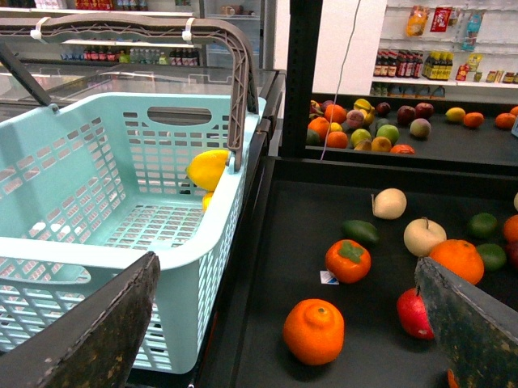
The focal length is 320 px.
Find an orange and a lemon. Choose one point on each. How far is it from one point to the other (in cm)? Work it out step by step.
Orange: at (313, 330), depth ~ 44.4 cm
Lemon: at (209, 169), depth ~ 47.8 cm
Gap in the image plane ~ 27.0 cm
Depth gap = 47.8 - 44.4 = 3.4 cm
Total distance = sqrt(gap in the image plane**2 + depth gap**2) = sqrt(27.0**2 + 3.4**2) = 27.2 cm
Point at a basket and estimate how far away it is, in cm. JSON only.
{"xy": [122, 253], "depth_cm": 18.3}
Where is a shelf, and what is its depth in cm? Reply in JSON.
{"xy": [275, 234], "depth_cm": 73.9}
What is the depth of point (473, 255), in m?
0.587
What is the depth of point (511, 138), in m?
1.344
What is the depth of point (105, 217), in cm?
50.3
